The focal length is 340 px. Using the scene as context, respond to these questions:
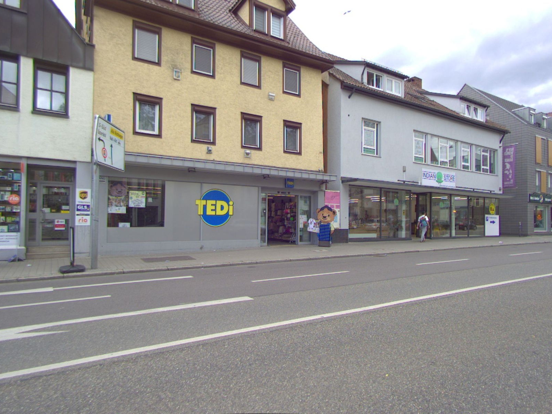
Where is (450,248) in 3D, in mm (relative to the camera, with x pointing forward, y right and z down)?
(16017, 8051, 1867)

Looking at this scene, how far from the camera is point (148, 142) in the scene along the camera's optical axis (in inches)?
499

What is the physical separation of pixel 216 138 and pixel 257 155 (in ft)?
6.82

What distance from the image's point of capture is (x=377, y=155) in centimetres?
1963

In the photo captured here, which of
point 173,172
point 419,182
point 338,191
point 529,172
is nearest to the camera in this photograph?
point 173,172

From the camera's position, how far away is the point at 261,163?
605 inches

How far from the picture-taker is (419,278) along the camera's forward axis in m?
7.81

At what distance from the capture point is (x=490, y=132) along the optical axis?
26709mm

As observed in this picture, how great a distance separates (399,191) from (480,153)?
455 inches

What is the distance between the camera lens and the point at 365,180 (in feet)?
58.2

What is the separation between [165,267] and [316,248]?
23.0 feet

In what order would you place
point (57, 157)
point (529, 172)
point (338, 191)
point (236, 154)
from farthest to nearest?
point (529, 172) → point (338, 191) → point (236, 154) → point (57, 157)

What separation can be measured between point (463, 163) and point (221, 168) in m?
19.9

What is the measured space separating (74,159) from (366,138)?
14587mm

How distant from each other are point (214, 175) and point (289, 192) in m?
4.10

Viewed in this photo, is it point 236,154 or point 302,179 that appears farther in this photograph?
point 302,179

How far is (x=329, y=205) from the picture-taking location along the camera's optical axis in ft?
57.7

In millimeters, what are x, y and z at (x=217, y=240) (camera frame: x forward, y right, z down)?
(14093, -2458, 1333)

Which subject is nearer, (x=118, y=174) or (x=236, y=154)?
(x=118, y=174)

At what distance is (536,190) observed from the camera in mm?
30418

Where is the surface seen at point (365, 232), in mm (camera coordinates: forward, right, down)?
(19549, 5100, 1399)

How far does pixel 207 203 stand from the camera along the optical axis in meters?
13.9

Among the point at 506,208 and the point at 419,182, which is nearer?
the point at 419,182
